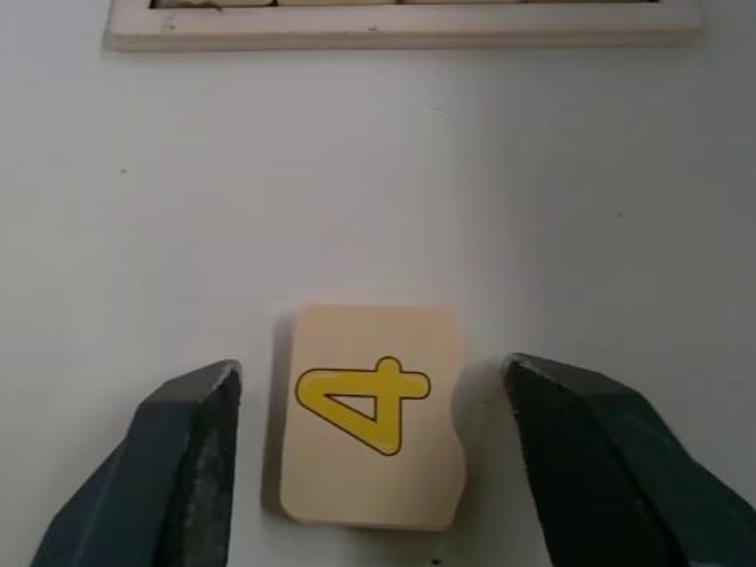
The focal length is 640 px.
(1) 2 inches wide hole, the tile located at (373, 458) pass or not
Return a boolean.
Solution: true
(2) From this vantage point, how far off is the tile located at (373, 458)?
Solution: 96 millimeters
